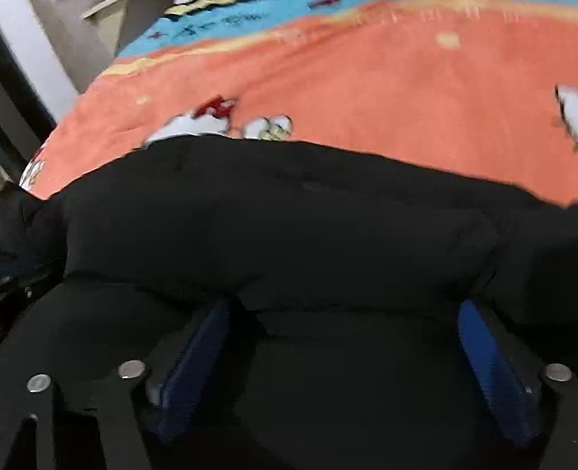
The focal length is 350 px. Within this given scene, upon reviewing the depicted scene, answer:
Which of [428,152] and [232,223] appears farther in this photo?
[428,152]

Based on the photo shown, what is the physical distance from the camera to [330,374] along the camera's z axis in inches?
4.05

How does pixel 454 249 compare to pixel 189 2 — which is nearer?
pixel 454 249

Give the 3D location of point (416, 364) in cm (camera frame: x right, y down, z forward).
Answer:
(3.8, 4.1, 10.0)

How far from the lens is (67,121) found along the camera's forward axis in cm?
67.0

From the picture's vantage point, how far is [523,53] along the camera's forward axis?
35.9 cm

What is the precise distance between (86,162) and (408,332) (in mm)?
531

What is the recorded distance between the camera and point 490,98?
324 mm

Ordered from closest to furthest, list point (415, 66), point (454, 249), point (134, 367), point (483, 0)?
1. point (134, 367)
2. point (454, 249)
3. point (415, 66)
4. point (483, 0)

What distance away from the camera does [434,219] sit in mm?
112

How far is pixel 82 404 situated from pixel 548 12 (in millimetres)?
741

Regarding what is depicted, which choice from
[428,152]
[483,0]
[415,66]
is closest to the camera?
[428,152]

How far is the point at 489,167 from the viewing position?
27.2 cm

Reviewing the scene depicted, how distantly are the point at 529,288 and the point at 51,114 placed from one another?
1560mm

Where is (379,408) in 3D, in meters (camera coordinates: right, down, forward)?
(0.024, 0.050, 0.091)

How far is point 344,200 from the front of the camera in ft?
0.399

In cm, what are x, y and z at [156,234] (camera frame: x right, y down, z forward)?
(-5.0, 0.0, 12.6)

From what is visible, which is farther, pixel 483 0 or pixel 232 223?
pixel 483 0

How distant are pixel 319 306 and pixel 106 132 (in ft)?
1.825

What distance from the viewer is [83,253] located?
13.1 cm

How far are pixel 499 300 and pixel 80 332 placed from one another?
0.149 metres

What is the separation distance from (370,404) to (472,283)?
0.052 m

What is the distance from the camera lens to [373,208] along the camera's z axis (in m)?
0.118
